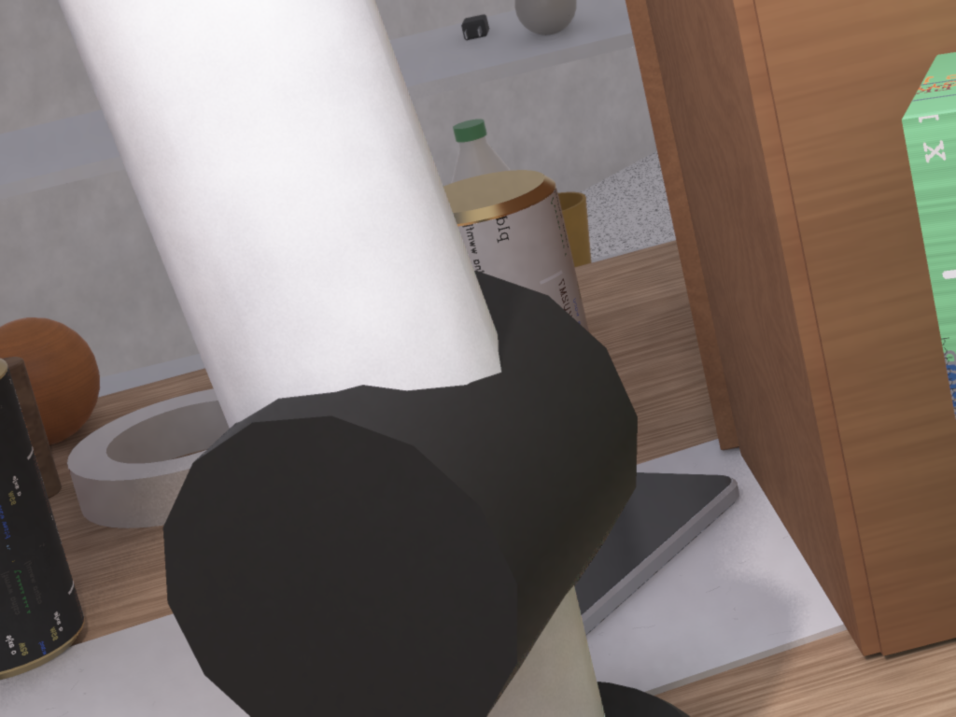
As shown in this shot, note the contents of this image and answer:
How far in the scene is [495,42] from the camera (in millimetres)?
2311

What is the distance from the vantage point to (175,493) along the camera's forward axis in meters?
1.133

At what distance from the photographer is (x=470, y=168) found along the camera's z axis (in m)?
2.309

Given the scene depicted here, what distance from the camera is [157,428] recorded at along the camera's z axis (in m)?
1.218

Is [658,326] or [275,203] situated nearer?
[275,203]

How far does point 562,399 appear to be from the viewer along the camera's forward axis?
0.716 m

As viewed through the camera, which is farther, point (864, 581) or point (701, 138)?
point (701, 138)

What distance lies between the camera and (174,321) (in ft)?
13.731

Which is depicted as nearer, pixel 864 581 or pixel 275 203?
pixel 275 203

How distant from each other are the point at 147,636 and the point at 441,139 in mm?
3670

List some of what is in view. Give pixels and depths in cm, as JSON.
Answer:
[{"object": "ball", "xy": [55, 372], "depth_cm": 125.7}]

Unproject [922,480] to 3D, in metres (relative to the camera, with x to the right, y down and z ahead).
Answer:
(0.148, 0.041, 0.830)

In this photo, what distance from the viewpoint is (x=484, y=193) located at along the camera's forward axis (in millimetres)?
1079

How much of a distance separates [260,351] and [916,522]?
0.264m

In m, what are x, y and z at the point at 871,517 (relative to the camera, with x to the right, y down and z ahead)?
(0.131, 0.053, 0.832)

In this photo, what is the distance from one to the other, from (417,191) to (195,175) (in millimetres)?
62

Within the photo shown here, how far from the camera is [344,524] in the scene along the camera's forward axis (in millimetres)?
669

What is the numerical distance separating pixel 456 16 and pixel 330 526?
13.275ft
